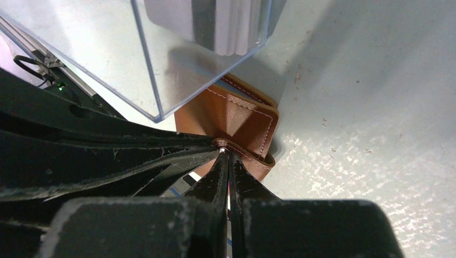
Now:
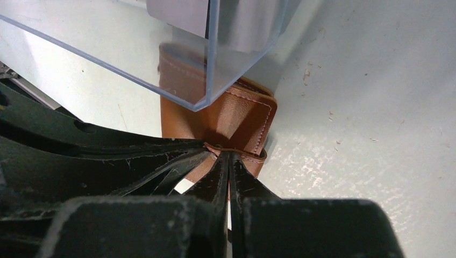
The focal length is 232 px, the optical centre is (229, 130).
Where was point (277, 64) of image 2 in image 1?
[268, 66]
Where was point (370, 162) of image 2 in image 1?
[367, 174]
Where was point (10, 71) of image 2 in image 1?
[58, 61]
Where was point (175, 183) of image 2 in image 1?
[176, 178]
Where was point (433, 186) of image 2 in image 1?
[436, 207]
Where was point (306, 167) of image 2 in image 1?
[304, 171]
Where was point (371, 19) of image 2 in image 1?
[360, 21]
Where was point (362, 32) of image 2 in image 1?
[351, 36]
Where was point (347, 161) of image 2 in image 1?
[344, 170]
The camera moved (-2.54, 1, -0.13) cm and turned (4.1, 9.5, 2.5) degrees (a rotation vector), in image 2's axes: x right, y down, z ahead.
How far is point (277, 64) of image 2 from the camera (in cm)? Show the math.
Same point in image 1: (268, 66)
Lens distortion: small
Corrected for the turn = (268, 66) rotated by (-4.1, -9.5, -2.5) degrees = (226, 84)
Parallax in x = 226 - 277 = -51 px
Pixels from centre = 226 - 229 = -3 px
Depth = (focal length * move right - pixels from centre * move ahead) / parallax = (232 * (-2.54) - (-3) * (-0.13)) / (-51) = (-589.28 - 0.39) / (-51) = -589.67 / (-51) = 11.6 cm
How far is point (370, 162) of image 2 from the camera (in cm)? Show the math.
Same point in image 1: (367, 174)
Lens distortion: small
Corrected for the turn = (367, 174) rotated by (-4.1, -9.5, -2.5) degrees = (323, 182)
Parallax in x = 323 - 370 = -47 px
Pixels from centre = 323 - 229 = 94 px
Depth = (focal length * move right - pixels from centre * move ahead) / parallax = (232 * (-2.54) - 94 * (-0.13)) / (-47) = (-589.28 - (-12.22)) / (-47) = -577.06 / (-47) = 12.3 cm
